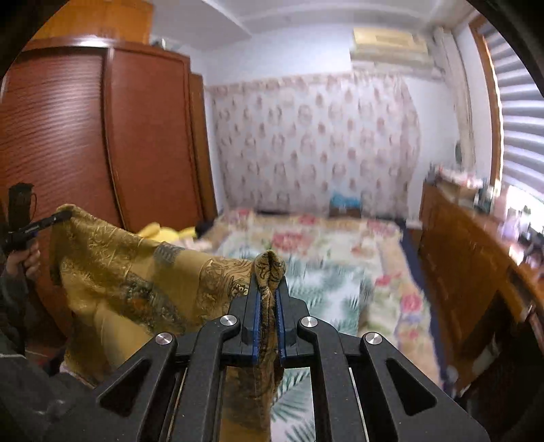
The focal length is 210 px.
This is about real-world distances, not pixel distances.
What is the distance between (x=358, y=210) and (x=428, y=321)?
145.5 centimetres

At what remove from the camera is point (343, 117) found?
185.7 cm

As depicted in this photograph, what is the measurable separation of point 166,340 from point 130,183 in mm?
1248

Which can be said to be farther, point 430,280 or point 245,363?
point 430,280

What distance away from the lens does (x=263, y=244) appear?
1365 millimetres

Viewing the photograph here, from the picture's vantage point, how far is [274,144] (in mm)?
2228

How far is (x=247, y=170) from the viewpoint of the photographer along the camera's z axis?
246.8cm

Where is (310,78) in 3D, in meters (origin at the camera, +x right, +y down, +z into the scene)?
(0.475, -1.559, 1.787)

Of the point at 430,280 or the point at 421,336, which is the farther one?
the point at 430,280

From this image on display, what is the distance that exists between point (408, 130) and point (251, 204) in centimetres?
206.1

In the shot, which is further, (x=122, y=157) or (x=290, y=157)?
(x=290, y=157)

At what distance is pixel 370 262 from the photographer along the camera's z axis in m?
1.06

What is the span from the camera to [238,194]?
263.7 cm

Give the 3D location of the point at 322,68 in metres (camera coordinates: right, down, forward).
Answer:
(0.595, -1.659, 1.694)

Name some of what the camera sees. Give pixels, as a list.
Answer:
- reddish-brown wooden wardrobe (85, 136)
- floral-quilted bed (323, 265)

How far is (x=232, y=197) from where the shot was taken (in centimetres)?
268.5

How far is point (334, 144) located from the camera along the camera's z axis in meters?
2.01

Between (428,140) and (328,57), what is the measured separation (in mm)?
1379
